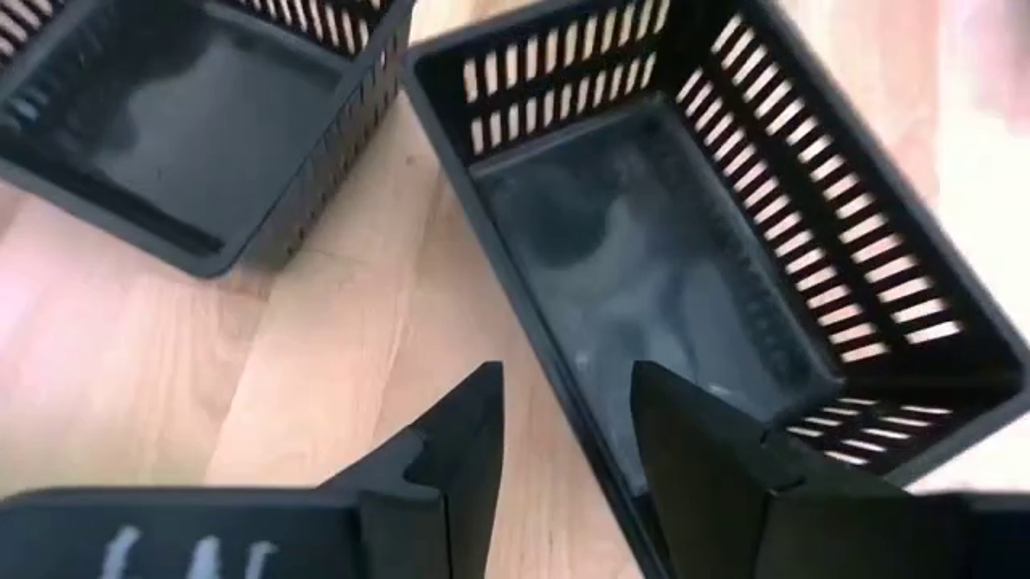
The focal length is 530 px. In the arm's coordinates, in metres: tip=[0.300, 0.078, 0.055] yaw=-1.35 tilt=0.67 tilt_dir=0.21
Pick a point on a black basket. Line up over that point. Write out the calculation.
Black basket: pixel (195, 106)
Going straight down, the gripper lands at: (548, 409)
Error right in the picture ≈ -0.128 m
Error up in the picture ≈ 0.108 m
Picture right, in the arm's axes = (cos(yaw), sin(yaw)) = (cos(-1.35), sin(-1.35)) = (0.219, -0.976)
Picture up, in the arm's axes = (-sin(yaw), cos(yaw)) = (0.976, 0.219)
Move = error right · picture right + error up · picture up = -0.128 · (0.219, -0.976) + 0.108 · (0.976, 0.219) = (0.077, 0.149) m
New position = tip + move = (0.300, 0.078) + (0.077, 0.149) = (0.377, 0.227) m
Distance to move = √(0.077² + 0.149²) = 0.168 m
Lined up to begin with (within 0.02 m)? 0.168 ≥ 0.02, so no
